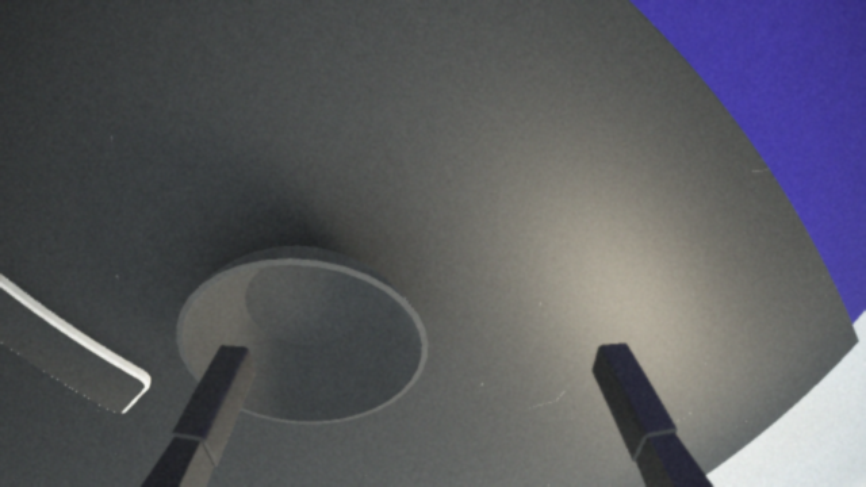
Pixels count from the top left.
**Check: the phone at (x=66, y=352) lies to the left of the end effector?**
yes

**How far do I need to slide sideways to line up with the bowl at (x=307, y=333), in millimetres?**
left 67 millimetres

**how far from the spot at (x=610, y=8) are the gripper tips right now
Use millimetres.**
~167 millimetres

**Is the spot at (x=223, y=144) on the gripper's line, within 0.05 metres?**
no

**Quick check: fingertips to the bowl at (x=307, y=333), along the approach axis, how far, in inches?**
~5.0 inches

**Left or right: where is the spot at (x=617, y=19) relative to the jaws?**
right

